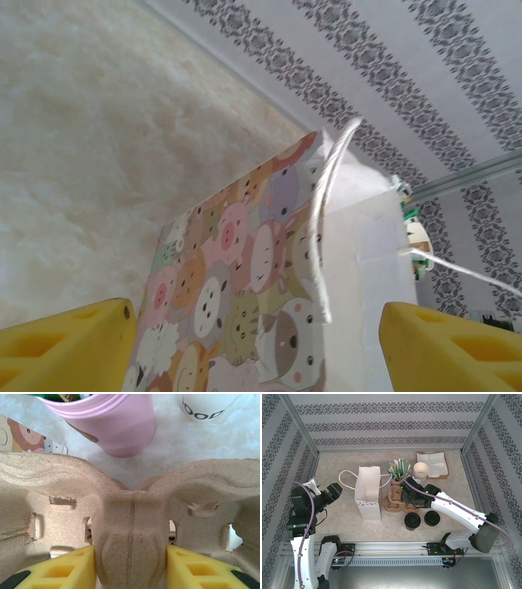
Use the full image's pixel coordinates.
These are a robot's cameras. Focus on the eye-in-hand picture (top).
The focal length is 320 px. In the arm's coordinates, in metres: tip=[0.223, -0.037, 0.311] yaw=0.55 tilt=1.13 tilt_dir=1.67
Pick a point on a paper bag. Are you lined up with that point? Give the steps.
Paper bag: pixel (238, 278)
Where the gripper would land if lowered straight down: (31, 350)
Offset right in the image ≈ 0.092 m
Offset up in the image ≈ 0.051 m
Image right, in the arm's axes = (cos(yaw), sin(yaw)) = (cos(0.55), sin(0.55)) = (0.853, 0.523)
Image up, in the arm's axes = (-sin(yaw), cos(yaw)) = (-0.523, 0.853)
Move = offset right · image right + offset up · image up = 0.092 · (0.853, 0.523) + 0.051 · (-0.523, 0.853) = (0.052, 0.092) m
Target = tip + move = (0.223, -0.037) + (0.052, 0.092) = (0.275, 0.055) m
Distance to move = √(0.052² + 0.092²) = 0.106 m
Lined up (within 0.02 m)? 0.106 ≥ 0.02, so no
